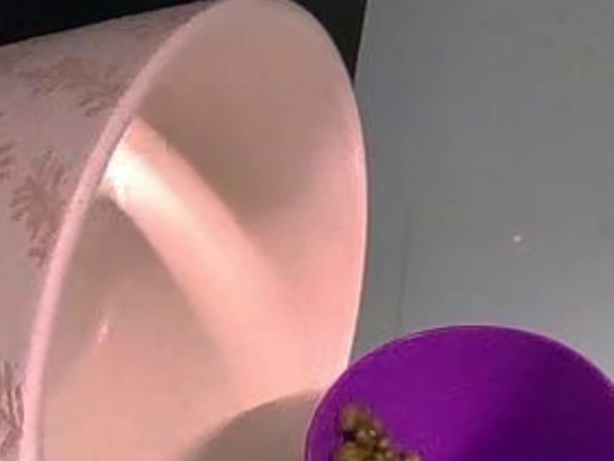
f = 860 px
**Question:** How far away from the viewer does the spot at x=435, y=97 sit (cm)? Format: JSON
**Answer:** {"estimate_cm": 70.7}

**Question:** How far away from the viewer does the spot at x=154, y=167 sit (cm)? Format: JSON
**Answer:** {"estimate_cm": 23.7}

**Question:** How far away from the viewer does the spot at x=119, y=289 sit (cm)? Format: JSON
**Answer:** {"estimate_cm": 24.7}

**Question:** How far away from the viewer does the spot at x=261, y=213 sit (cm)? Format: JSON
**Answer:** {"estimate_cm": 24.0}

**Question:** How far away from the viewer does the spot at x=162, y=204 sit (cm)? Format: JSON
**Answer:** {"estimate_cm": 24.4}

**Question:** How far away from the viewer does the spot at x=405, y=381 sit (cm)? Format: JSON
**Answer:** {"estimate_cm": 15.6}

